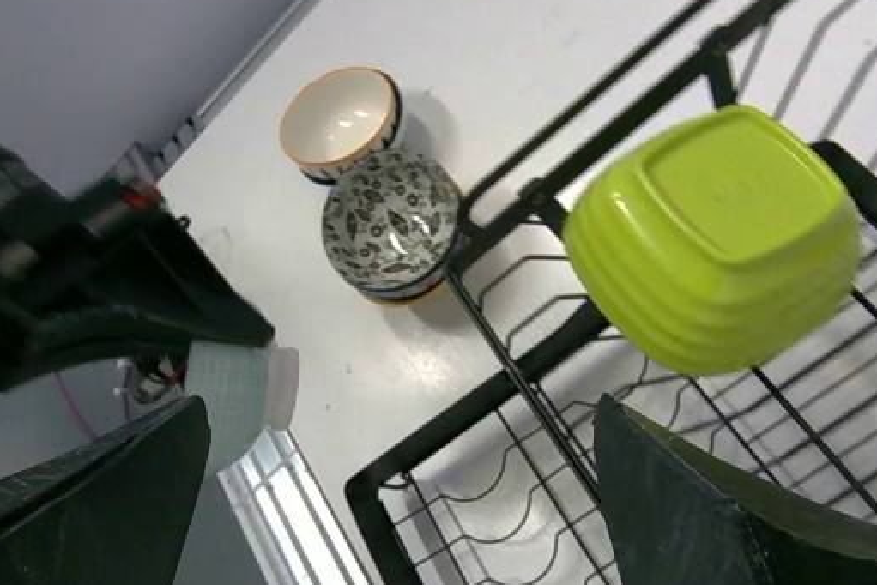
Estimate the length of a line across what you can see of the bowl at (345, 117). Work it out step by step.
True span ~ 11.6 cm
Opposite edges: (287, 153), (396, 88)
Span in pixels = sqrt((396 - 287)**2 + (153 - 88)**2) = 127 px
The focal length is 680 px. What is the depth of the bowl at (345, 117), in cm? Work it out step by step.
Depth = focal length * true span / span in pixels = 680 * 11.6 / 127 = 62.1 cm
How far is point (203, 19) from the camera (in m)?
0.803
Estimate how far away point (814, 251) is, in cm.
23.0
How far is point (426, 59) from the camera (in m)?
0.676
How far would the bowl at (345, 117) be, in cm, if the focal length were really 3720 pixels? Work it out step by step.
Depth = focal length * true span / span in pixels = 3720 * 11.6 / 127 = 339.8 cm
